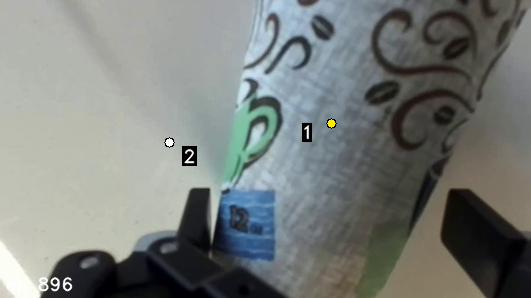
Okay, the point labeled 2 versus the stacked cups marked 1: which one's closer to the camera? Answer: stacked cups marked 1
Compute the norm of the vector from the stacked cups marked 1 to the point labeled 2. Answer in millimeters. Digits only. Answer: 85
